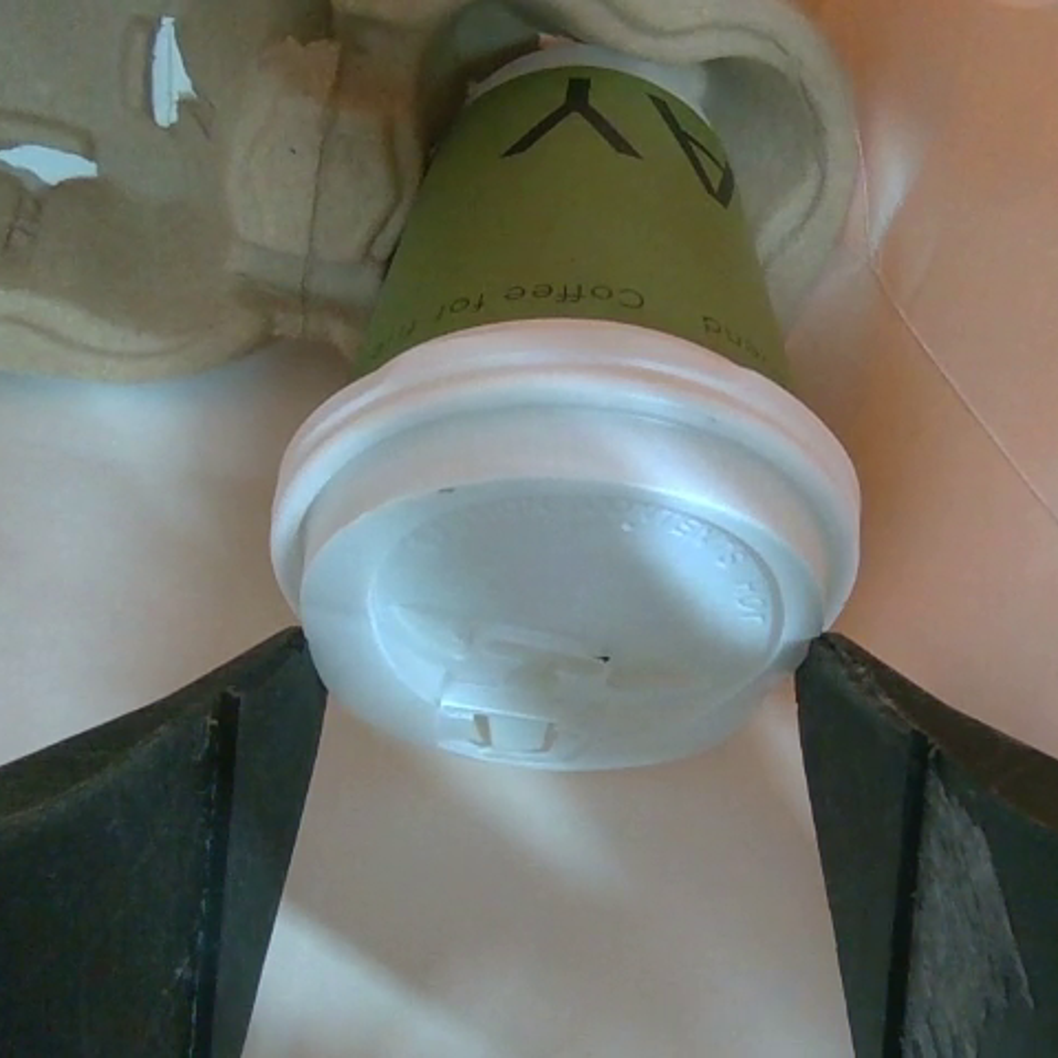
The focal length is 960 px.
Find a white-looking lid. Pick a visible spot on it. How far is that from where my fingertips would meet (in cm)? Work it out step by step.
Where the fingertips would meet: at (557, 652), depth ≈ 14.9 cm
White-looking lid: at (563, 541), depth ≈ 12.2 cm
Forward = object depth - fingertip depth = 12.2 - 14.9 = -2.7 cm
Right of the fingertips ≈ 0.2 cm
Down from the fingertips ≈ -1.7 cm
Total distance = sqrt(forward^2 + right^2 + down^2) = sqrt((-2.7)^2 + 0.2^2 + (-1.7)^2) = 3.2 cm
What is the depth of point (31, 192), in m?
0.191
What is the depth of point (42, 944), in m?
0.072
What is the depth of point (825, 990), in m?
0.291
